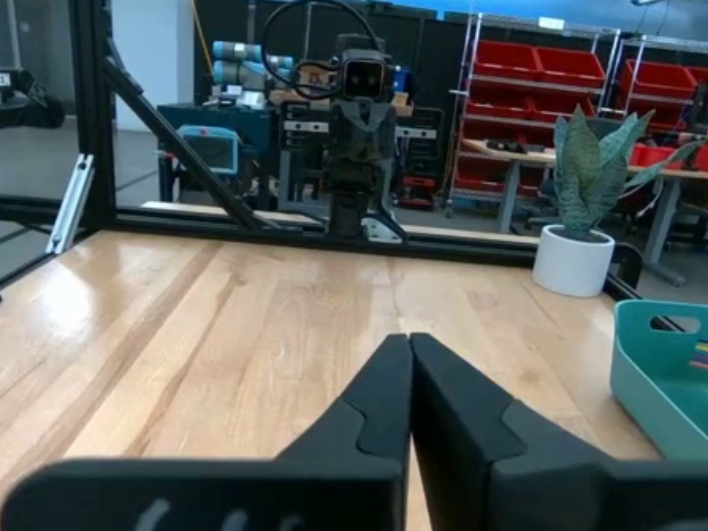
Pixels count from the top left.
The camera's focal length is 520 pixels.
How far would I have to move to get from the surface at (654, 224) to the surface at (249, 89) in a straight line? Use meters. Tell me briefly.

Straight line: 2.72 m.

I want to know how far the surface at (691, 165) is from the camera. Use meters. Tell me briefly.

Roughly 3.07 m from the viewpoint.

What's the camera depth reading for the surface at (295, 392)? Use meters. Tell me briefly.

That's 0.40 m.

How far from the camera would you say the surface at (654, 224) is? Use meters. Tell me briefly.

The depth is 3.38 m.

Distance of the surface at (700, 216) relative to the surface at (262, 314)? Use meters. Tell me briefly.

About 3.93 m.

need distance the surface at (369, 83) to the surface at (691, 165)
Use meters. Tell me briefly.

I get 3.24 m.

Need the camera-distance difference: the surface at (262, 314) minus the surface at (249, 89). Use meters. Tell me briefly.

Approximately -2.11 m.

